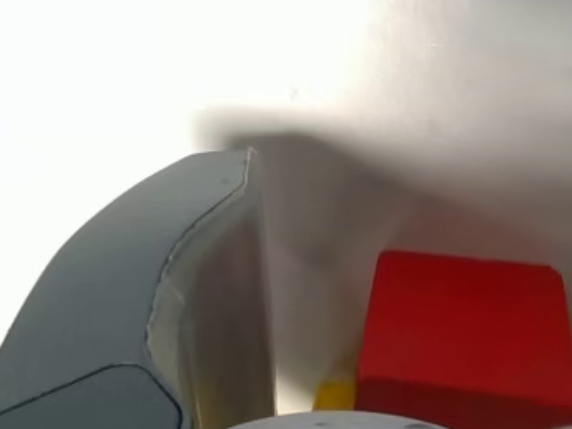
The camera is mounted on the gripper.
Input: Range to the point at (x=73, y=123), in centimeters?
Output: Roughly 15.4cm
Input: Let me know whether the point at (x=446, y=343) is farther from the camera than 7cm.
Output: Yes
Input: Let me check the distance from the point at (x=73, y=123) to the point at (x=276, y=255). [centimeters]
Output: Roughly 5.9cm
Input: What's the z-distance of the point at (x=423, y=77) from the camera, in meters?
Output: Roughly 0.129m
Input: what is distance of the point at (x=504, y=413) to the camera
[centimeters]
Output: Roughly 11.7cm
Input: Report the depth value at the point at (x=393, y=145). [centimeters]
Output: Roughly 13.9cm
